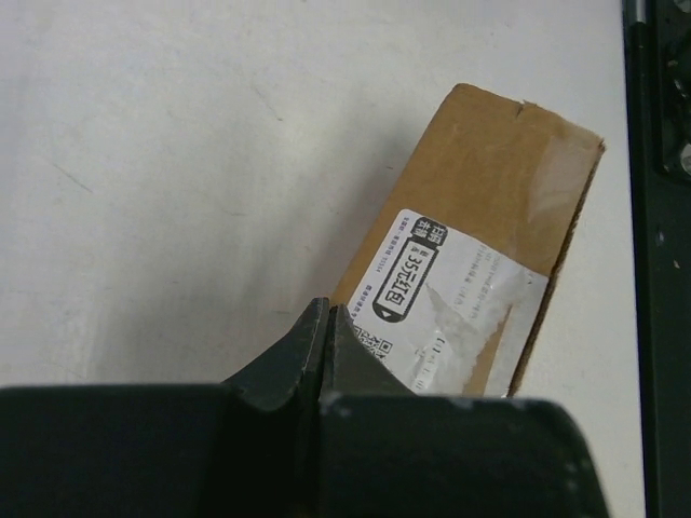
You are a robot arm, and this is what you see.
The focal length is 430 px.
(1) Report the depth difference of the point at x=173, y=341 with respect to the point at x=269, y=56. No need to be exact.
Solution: -4 centimeters.
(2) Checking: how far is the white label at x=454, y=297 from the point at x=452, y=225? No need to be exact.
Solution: 3 centimeters.
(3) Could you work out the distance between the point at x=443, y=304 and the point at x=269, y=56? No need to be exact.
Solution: 16 centimeters.
